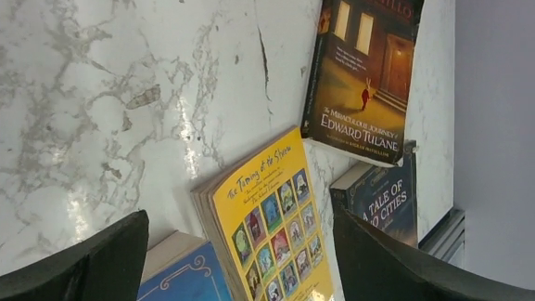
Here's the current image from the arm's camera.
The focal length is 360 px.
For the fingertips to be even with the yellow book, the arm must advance 86 millimeters.
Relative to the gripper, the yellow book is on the right.
